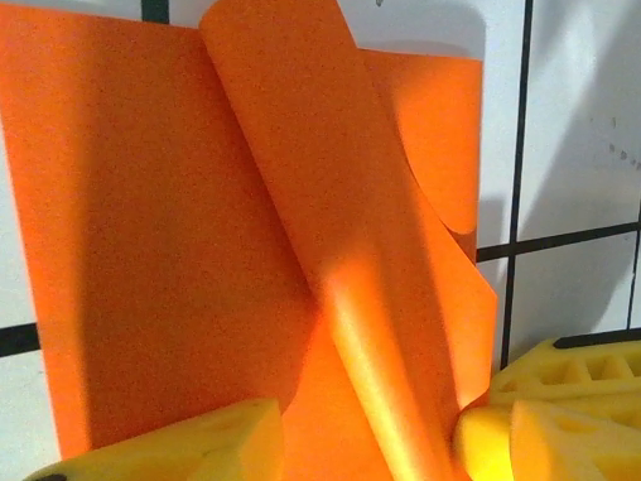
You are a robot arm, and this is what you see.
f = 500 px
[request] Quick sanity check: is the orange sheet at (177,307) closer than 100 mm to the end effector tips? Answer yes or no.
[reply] Yes.
